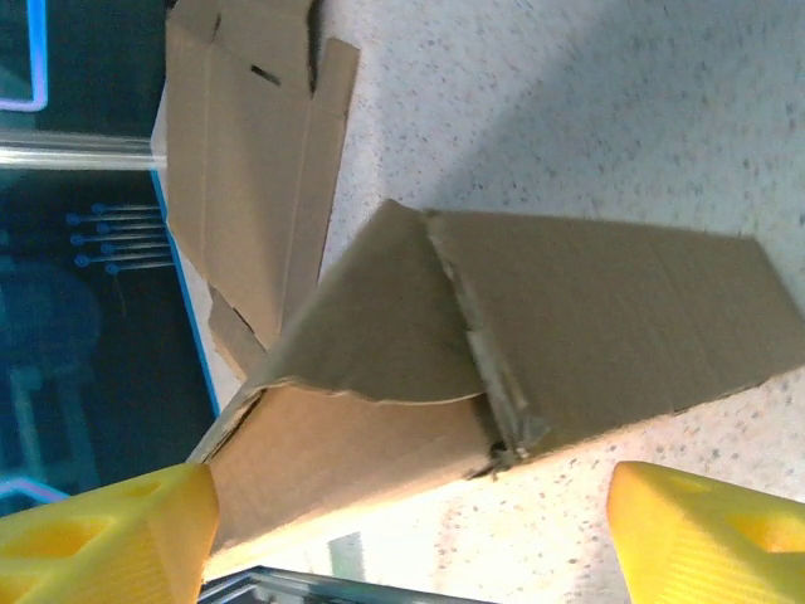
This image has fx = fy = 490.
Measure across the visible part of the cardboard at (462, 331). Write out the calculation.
Physical span: about 5.1 cm
Endpoints: (420, 213), (509, 462)
Span in pixels = sqrt((509 - 420)^2 + (462 - 213)^2) = 264 px
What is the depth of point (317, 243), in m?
0.44
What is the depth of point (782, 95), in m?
0.17
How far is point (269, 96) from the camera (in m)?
0.46
